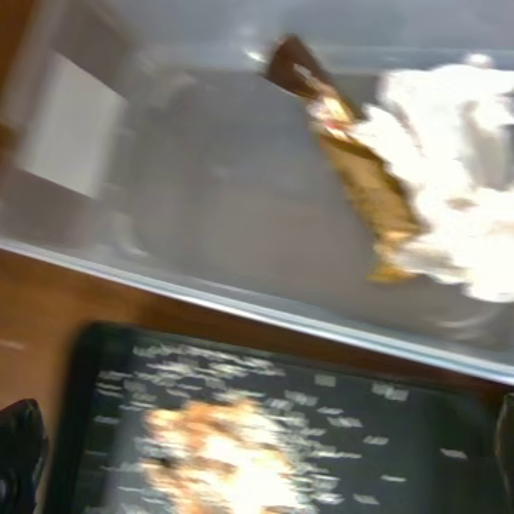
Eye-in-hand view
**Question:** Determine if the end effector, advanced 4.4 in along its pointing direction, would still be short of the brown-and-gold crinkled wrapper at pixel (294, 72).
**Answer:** yes

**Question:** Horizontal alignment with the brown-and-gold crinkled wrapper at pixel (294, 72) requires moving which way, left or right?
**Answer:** My answer: right.

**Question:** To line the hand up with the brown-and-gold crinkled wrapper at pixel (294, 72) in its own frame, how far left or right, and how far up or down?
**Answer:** Go 0.5 in right and 1.9 in up.

